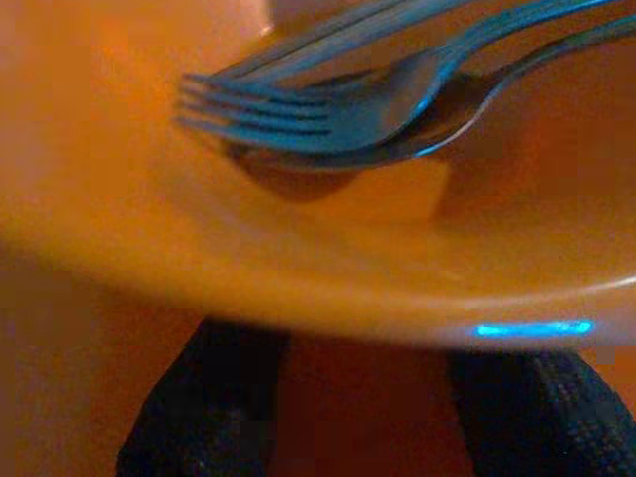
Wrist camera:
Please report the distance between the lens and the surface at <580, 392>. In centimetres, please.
Estimated at 6.1 centimetres.

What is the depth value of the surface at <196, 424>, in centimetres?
Somewhere near 6.1 centimetres.

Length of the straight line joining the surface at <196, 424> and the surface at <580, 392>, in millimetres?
roughly 51 millimetres

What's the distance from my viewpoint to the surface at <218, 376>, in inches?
Somewhere near 2.7 inches.

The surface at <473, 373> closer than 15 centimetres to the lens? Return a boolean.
True

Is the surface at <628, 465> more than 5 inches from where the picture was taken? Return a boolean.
False

